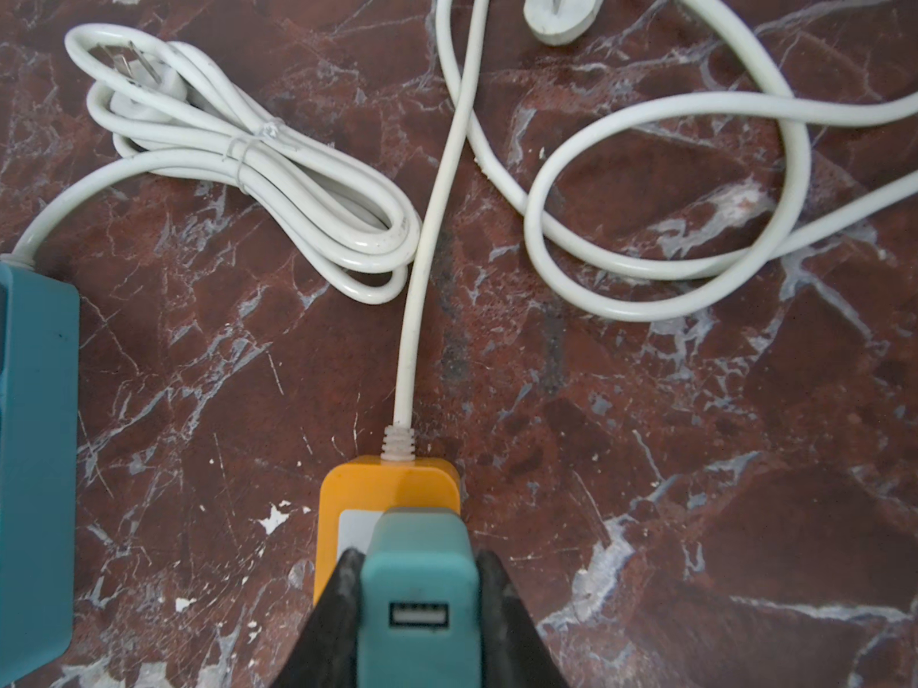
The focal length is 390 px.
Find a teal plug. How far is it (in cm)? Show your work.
Position in the image: (418, 579)
Endpoints: (362, 598), (479, 598)
Size in pixels = 479 - 362 = 117 px
Actual size ≈ 2.4 cm
Depth = focal length · actual size / size in pixels = 390 · 2.4 / 117 = 8.0 cm
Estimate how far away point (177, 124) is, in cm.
17.6
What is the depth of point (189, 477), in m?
0.174
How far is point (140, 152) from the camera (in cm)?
18.5
